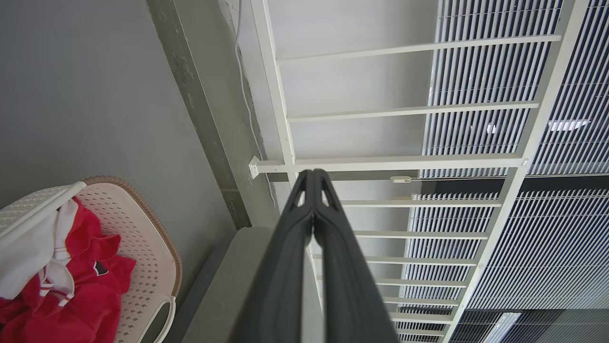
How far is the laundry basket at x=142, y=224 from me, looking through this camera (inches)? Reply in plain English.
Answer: Somewhere near 15.5 in.
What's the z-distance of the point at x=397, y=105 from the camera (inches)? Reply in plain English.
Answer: The point at x=397, y=105 sits about 37.5 in away.
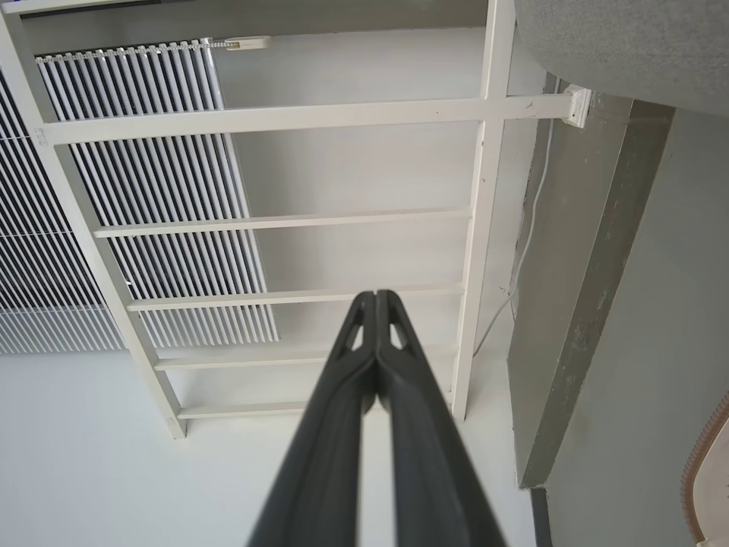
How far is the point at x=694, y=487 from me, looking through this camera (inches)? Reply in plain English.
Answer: Somewhere near 15.0 in.
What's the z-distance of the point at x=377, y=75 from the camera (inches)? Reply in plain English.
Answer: The point at x=377, y=75 sits about 33.4 in away.
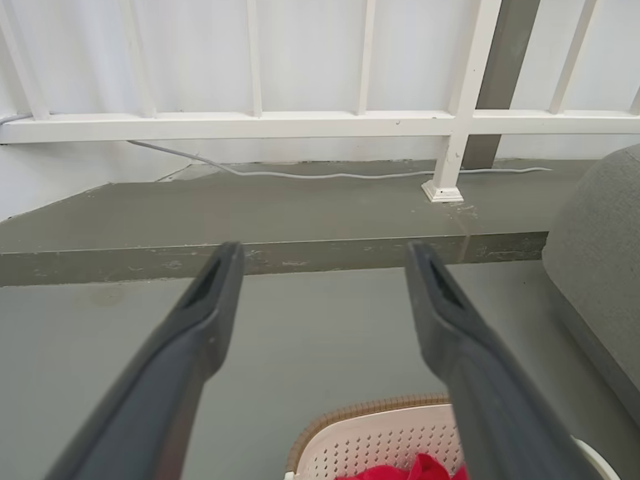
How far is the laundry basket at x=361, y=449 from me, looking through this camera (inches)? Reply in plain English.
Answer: Somewhere near 16.7 in.
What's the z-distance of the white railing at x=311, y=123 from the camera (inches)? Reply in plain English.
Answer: The white railing at x=311, y=123 sits about 28.5 in away.
